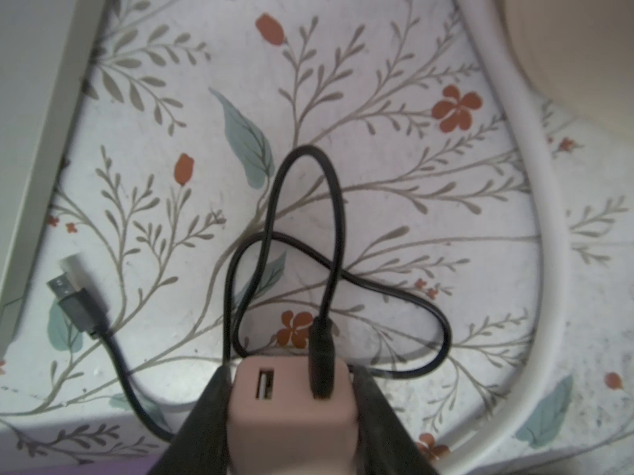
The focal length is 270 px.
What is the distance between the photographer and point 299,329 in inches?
4.09

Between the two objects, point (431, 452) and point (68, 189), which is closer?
point (68, 189)

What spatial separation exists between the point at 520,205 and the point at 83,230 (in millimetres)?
156

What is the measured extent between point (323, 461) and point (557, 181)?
0.11m

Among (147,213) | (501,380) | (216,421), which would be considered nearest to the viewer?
(216,421)

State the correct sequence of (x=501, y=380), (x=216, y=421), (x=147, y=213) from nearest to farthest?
(x=216, y=421), (x=147, y=213), (x=501, y=380)

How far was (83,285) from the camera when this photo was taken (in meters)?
0.09

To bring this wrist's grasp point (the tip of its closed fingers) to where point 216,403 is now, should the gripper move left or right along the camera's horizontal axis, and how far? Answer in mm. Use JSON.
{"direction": "left", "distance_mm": 20}

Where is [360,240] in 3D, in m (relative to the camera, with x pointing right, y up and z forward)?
(0.015, -0.001, 0.098)

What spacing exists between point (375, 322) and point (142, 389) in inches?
3.88

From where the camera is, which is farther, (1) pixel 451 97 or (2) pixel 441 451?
(2) pixel 441 451

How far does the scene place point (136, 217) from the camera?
0.09 metres

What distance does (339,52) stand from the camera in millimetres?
85

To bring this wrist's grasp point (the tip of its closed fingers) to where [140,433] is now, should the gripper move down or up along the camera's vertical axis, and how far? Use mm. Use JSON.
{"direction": "down", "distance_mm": 30}

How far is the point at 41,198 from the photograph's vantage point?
3.11 inches

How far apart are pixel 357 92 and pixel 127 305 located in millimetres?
111

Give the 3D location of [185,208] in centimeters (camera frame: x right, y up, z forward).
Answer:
(-4.7, 1.0, 9.1)

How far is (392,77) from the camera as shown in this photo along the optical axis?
8.8cm

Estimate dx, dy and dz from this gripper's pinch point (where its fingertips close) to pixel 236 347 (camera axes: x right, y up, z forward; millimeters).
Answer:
(-23, 9, 7)

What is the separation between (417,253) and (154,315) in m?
0.10

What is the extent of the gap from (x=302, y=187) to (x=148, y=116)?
0.186 ft

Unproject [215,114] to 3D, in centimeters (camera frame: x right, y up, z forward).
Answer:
(-3.4, 3.9, 8.6)

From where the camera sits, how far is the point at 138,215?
0.09m

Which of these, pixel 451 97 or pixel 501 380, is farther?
pixel 501 380

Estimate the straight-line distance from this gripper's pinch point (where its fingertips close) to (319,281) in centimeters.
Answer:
3.5

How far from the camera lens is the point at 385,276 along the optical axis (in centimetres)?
10.2

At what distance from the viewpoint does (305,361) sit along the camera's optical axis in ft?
0.29
